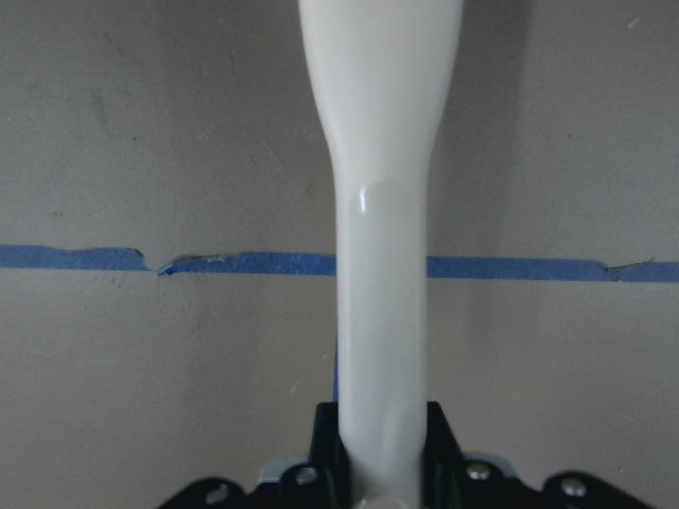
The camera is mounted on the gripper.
From the lens, point (24, 395) is about 22cm away.
Point (24, 395) and point (89, 440) are 4cm apart.
Of point (179, 194) and point (89, 440), the lower depth value goes to point (179, 194).
The real-world distance between point (633, 195) and point (179, 194) is approximately 18cm.
Seen from the camera, point (80, 164) lies at a depth of 18cm.
Point (633, 195) is at a depth of 20cm.
Between point (198, 427) and point (80, 164), the distance is 13cm.
Of the two, point (198, 427) and point (28, 76), the farther is point (198, 427).
